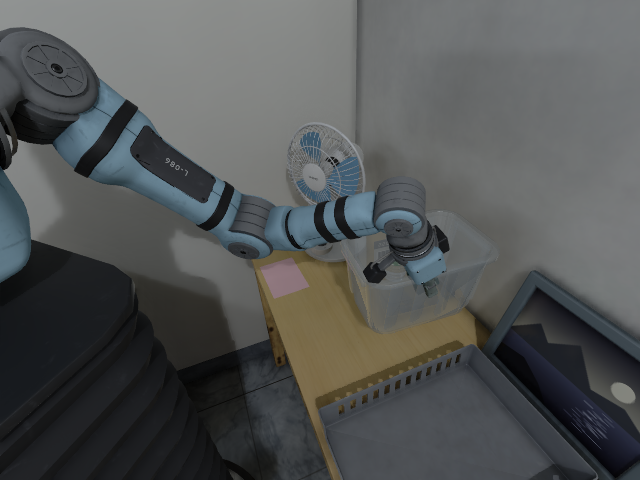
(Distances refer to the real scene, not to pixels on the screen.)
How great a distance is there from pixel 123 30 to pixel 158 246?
62.0 centimetres

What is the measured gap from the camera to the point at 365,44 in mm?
957

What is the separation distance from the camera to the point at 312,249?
1.01 m

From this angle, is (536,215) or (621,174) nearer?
(621,174)

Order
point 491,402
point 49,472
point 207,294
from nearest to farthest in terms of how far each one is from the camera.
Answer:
point 49,472 < point 491,402 < point 207,294

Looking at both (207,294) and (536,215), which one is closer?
(536,215)

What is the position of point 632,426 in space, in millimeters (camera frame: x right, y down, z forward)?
(463, 276, 486)

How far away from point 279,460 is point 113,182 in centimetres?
123.7

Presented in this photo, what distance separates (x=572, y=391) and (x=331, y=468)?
0.43 meters

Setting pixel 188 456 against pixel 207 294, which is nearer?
pixel 188 456

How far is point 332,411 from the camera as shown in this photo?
1.954 feet

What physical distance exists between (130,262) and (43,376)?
3.039ft

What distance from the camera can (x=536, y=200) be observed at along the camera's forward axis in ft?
1.90

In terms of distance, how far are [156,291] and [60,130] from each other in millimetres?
957

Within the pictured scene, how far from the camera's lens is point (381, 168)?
105.3cm

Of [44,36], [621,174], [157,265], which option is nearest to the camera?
[44,36]

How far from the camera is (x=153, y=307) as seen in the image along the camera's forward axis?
1.23 meters

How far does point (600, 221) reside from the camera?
1.608ft

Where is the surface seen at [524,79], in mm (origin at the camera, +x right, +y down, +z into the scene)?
(338, -265, 543)

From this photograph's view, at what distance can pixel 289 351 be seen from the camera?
753 millimetres

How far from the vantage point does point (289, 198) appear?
3.939 feet

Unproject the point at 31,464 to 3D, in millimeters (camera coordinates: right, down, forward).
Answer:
(-242, 188, 275)

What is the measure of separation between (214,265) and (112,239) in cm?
33.9
